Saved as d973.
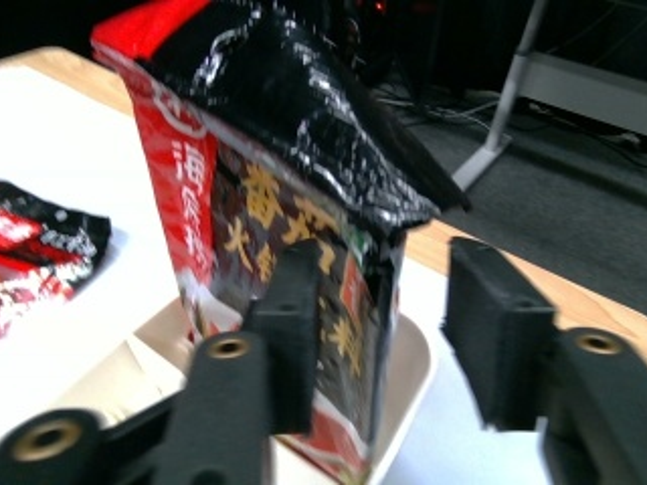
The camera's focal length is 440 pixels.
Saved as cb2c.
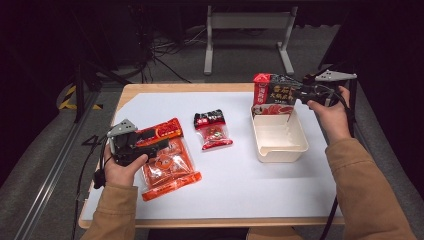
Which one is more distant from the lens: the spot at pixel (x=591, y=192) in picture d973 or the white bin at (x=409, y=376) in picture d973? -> the spot at pixel (x=591, y=192) in picture d973
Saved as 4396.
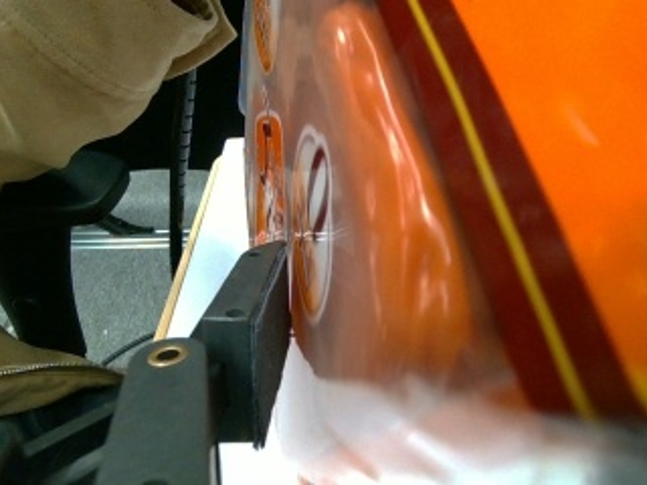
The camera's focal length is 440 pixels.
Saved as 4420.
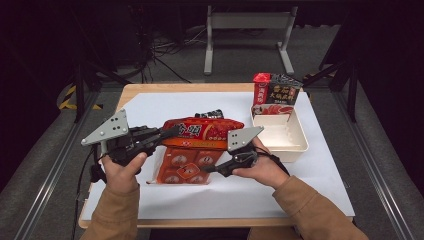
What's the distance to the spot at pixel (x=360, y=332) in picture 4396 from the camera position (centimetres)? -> 7.8 centimetres
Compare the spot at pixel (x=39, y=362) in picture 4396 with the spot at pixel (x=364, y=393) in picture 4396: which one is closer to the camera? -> the spot at pixel (x=364, y=393) in picture 4396
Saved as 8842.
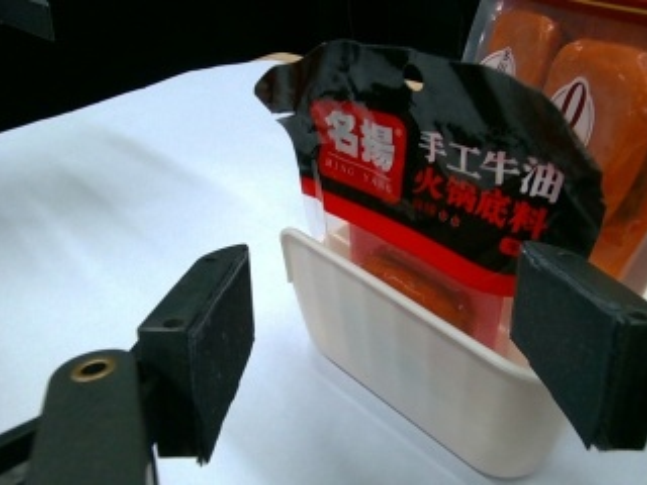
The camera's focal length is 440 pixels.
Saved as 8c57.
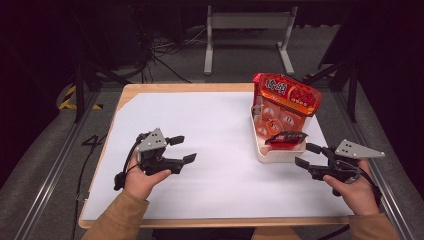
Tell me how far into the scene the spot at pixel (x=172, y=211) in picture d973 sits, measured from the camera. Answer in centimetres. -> 19.9 centimetres
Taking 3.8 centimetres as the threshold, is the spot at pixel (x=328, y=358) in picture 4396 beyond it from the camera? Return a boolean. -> true
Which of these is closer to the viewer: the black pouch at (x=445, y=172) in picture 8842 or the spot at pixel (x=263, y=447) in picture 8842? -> the black pouch at (x=445, y=172) in picture 8842
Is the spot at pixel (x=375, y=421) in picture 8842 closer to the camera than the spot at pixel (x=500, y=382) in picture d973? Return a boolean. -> false
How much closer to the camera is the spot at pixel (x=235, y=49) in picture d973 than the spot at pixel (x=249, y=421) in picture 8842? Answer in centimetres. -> 10.0 centimetres
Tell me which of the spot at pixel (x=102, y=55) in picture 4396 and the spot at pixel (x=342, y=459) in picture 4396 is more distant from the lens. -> the spot at pixel (x=102, y=55) in picture 4396
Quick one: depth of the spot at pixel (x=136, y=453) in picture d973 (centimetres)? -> 6.2 centimetres
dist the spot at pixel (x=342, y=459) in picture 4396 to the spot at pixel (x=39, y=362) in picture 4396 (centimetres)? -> 31.8 centimetres
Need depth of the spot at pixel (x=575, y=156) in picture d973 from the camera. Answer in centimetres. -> 167.4 centimetres
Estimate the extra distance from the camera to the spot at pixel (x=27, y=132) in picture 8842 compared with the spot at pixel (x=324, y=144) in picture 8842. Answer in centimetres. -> 37.5 centimetres
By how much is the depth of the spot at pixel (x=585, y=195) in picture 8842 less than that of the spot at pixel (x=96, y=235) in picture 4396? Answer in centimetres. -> 129.3 centimetres
